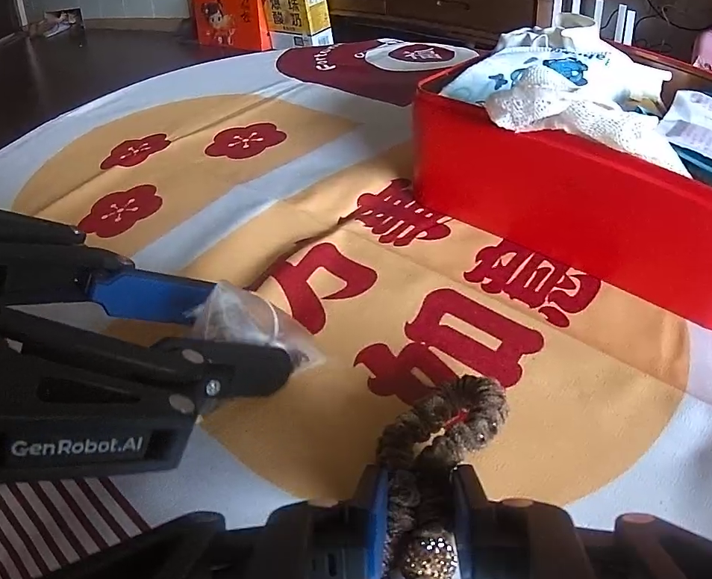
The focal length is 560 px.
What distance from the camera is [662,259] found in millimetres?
204

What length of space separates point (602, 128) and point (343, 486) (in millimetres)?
158

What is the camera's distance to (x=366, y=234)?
10.41 inches

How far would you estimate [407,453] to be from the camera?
0.139m

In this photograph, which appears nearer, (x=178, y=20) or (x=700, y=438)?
(x=700, y=438)

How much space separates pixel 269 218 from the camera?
0.919 feet

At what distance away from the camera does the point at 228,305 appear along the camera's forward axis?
7.45 inches

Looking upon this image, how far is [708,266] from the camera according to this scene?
7.48 inches

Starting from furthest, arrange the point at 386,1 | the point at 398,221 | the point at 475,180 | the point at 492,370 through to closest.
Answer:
the point at 386,1
the point at 398,221
the point at 475,180
the point at 492,370

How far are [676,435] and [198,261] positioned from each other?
0.217 meters

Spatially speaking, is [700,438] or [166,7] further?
[166,7]

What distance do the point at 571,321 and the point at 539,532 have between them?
147mm

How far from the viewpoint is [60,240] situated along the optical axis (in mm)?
187

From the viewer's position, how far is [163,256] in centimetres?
27.1

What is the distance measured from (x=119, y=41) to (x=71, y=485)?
3351mm

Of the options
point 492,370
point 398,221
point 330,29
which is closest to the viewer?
point 492,370

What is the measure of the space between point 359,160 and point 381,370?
0.165 metres

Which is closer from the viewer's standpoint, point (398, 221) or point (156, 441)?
point (156, 441)

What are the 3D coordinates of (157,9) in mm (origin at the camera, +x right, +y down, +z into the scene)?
(-1169, -1620, 2772)

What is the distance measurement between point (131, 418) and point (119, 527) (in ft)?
0.236

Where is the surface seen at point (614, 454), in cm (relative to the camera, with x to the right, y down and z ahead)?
(8.4, 5.3, 16.2)

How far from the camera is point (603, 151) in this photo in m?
0.198

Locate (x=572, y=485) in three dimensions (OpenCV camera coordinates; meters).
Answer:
(0.068, 0.061, 0.158)
